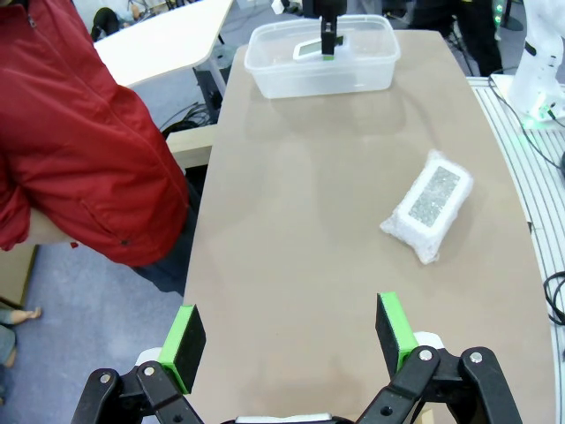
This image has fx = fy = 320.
Of the wrapped clock located at [430, 203] and pixel [307, 169], which sits deeper in the scene?
1) pixel [307, 169]
2) the wrapped clock located at [430, 203]
1
From where this photo was taken, how far away is pixel [41, 220]?
1) 48.2 cm
2) 87.5 cm
1
depth from camera for pixel [388, 134]
1) 244.7 cm
2) 120.4 cm
3) 59.3 cm
4) 29.2 cm
3
Is pixel [223, 116] less than 200 cm from the camera?
1) No
2) Yes
2
How far does pixel [537, 241] lie from the point of view of this shot?
1) 55.2 cm
2) 38.6 cm
1
Tell me: pixel [124, 289] or pixel [106, 250], which is nearer the camera?
1) pixel [106, 250]
2) pixel [124, 289]
1
